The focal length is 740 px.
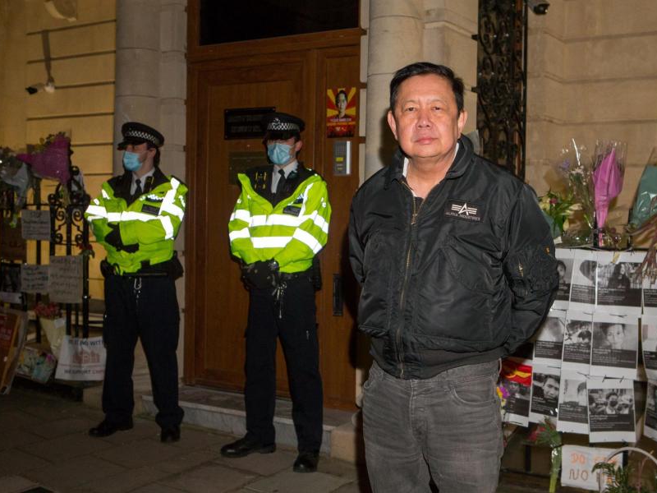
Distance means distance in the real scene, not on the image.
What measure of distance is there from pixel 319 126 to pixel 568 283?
99.2 inches

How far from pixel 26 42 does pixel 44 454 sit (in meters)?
8.97

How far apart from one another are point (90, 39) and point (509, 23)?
7.88 meters

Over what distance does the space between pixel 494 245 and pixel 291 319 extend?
2.52 m

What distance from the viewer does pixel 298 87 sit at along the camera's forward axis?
6097 millimetres

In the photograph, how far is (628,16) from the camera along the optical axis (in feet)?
20.7

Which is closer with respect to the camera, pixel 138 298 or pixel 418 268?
pixel 418 268

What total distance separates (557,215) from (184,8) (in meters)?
4.08

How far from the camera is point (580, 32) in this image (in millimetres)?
6560

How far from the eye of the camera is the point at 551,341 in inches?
173

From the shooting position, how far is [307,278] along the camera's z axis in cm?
514

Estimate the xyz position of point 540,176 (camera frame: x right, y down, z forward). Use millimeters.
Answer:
(1898, -628, 6591)

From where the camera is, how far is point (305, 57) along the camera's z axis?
19.8ft

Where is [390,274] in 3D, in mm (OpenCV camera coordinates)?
(235, 104, 2806)

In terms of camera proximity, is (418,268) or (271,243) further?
(271,243)

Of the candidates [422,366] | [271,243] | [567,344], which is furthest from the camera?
[271,243]

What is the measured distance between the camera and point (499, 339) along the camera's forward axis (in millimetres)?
2756

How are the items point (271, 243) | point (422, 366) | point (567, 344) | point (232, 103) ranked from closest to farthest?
point (422, 366) → point (567, 344) → point (271, 243) → point (232, 103)

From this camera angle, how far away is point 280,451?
217 inches

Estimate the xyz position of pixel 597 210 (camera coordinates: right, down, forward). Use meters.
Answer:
(1.61, -0.21, 4.39)

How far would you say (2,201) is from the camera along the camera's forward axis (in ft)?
25.3

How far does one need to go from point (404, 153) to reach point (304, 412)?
2.68m

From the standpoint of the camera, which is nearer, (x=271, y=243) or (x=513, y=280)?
(x=513, y=280)
